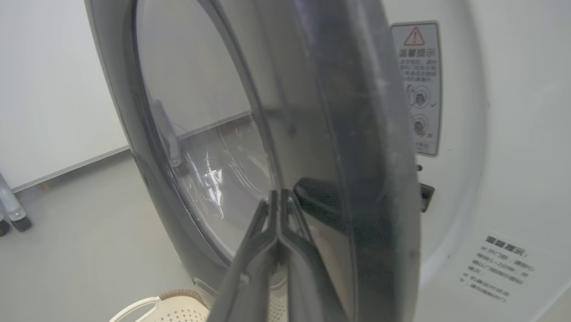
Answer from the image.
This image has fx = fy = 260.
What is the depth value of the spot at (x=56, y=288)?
around 609 mm
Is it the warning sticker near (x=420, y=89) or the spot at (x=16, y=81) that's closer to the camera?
the warning sticker near (x=420, y=89)
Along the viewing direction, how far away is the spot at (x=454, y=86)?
around 147 mm
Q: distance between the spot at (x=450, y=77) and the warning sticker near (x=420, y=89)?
around 17 mm
